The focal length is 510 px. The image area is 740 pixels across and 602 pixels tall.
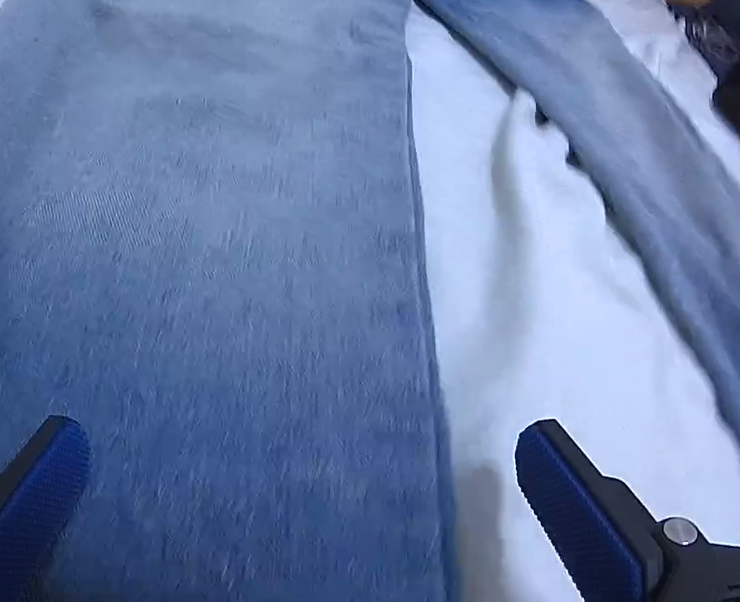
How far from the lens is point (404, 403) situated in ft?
0.445

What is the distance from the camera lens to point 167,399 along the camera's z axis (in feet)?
0.387

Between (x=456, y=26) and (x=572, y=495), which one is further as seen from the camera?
(x=456, y=26)

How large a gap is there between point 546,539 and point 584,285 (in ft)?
0.359

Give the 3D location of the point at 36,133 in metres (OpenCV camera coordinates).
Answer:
(-0.117, -0.059, 0.148)

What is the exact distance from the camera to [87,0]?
0.188 meters

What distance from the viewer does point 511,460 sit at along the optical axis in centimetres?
14.6

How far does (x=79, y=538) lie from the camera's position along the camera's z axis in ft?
0.298

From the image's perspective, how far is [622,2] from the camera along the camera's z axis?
0.704 m

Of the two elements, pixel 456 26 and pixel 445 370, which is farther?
pixel 456 26

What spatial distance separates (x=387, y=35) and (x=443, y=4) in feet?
0.332

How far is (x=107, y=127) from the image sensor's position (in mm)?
164

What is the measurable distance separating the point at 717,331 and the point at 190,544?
0.826ft

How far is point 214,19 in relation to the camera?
0.211 meters

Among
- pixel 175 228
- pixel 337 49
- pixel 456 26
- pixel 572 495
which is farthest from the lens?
pixel 456 26

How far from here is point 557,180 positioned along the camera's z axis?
234 millimetres

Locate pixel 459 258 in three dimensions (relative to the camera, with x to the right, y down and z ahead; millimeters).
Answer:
(34, -16, 190)

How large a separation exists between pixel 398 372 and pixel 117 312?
79 millimetres

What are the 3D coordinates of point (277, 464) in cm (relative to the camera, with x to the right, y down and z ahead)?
(-2.1, 4.0, 11.8)

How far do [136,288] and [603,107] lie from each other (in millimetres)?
324

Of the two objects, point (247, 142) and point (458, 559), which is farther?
point (247, 142)

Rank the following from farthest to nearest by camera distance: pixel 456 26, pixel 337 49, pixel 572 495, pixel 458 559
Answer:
pixel 456 26 > pixel 337 49 > pixel 458 559 > pixel 572 495

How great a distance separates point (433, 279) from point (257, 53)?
0.419 ft
